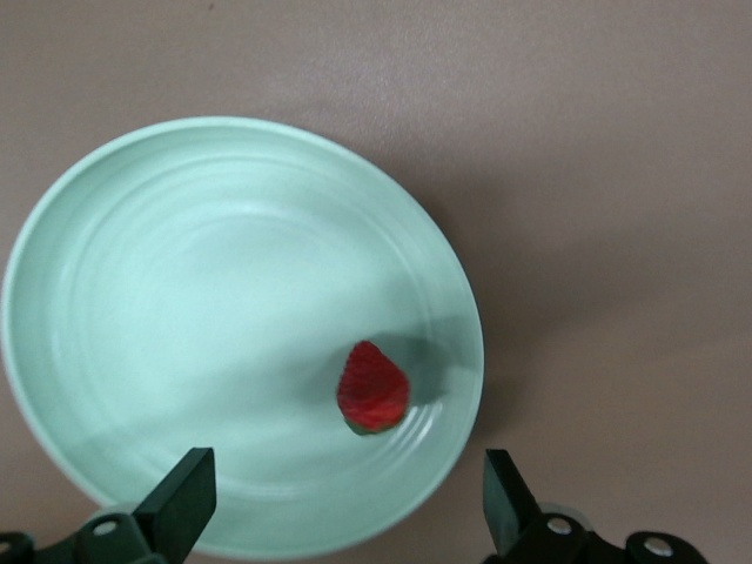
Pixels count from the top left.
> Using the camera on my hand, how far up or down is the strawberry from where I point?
19 mm up
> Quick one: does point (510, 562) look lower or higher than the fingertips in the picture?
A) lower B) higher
A)
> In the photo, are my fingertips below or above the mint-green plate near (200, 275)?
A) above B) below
B)
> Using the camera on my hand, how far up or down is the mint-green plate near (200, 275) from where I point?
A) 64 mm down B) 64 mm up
B)
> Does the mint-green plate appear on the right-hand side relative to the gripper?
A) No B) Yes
A)
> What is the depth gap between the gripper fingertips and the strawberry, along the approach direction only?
24 mm
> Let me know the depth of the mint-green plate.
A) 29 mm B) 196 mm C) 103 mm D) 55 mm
B)
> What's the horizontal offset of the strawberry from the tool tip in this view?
8 mm right
